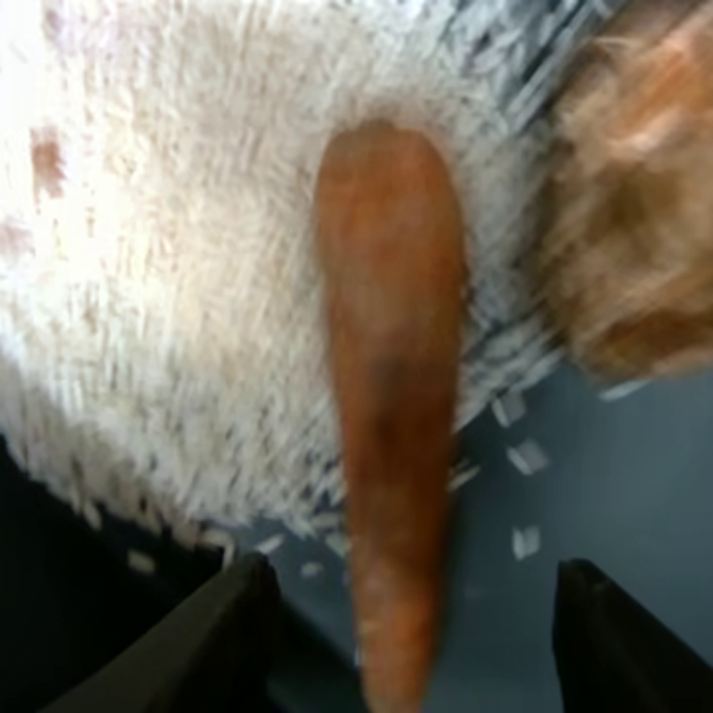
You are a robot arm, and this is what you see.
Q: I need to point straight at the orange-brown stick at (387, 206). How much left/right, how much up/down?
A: 0.5 cm left and 4.7 cm up
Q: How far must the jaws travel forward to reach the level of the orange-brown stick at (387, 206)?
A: 3.9 cm
